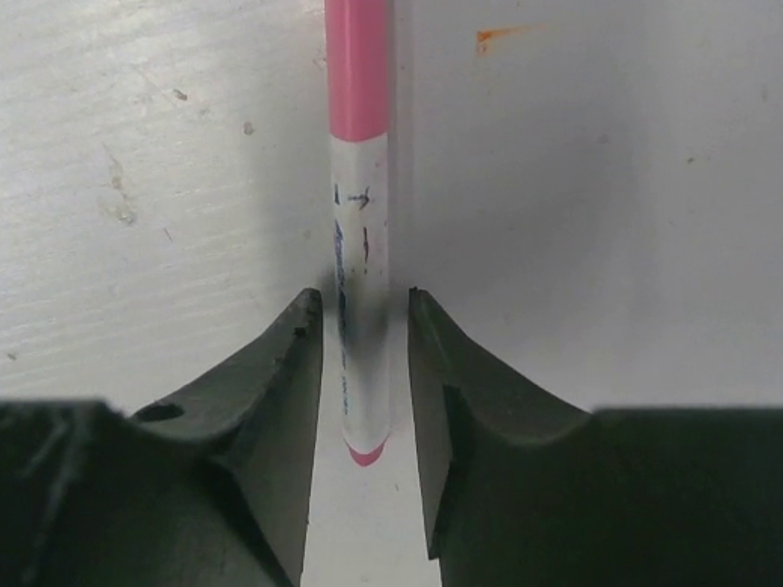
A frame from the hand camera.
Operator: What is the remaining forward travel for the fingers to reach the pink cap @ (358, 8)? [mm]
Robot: About 25 millimeters.
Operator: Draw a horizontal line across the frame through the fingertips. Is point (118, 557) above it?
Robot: No.
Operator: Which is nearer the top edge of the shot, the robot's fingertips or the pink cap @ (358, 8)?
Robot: The pink cap @ (358, 8).
